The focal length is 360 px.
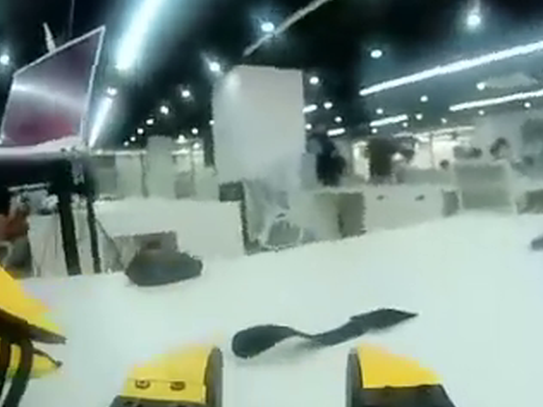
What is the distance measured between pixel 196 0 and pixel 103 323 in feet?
12.455

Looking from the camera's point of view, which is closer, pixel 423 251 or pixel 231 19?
pixel 423 251

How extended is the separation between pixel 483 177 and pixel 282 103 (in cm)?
307.4

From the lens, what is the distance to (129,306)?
32.5cm

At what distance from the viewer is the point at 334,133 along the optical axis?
189.51 inches

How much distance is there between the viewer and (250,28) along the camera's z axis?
3.973 m

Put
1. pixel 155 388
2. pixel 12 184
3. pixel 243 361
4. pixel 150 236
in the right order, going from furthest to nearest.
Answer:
pixel 150 236 > pixel 12 184 > pixel 243 361 > pixel 155 388

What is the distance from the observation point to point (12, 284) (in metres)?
0.121

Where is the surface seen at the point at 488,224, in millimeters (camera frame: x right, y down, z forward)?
(437, 49, 640)

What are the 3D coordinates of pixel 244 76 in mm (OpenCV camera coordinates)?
(-365, -1671, 4583)

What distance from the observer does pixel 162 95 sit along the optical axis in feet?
16.138

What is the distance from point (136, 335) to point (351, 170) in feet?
14.542

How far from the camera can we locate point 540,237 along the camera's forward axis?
1.385 ft

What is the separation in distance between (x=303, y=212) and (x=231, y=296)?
10.971 ft

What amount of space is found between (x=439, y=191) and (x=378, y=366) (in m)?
2.487

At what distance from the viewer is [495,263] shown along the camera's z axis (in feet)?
1.200

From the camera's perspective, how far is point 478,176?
1.972 m

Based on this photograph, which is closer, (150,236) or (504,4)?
(150,236)

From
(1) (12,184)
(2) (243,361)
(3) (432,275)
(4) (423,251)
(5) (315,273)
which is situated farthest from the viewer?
(1) (12,184)

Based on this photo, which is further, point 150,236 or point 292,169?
point 292,169

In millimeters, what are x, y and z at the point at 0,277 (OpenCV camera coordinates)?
(-114, 33, 120)

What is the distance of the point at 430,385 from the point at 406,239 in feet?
1.815

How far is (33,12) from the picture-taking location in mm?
660
